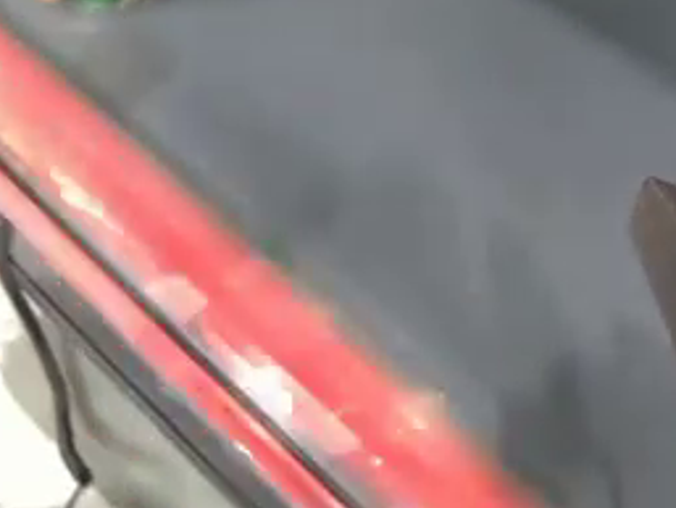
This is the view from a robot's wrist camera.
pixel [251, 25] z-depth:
13.8 in
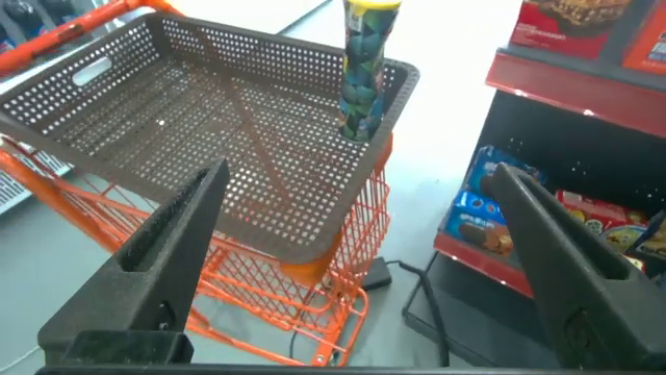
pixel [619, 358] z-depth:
2.7 in
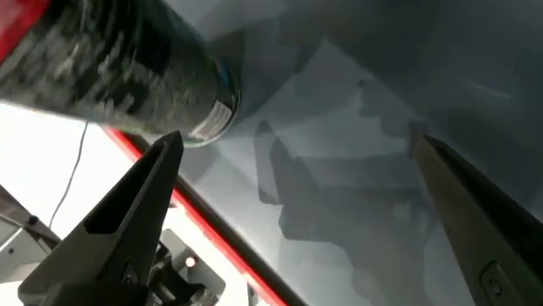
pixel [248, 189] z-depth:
8.7 in
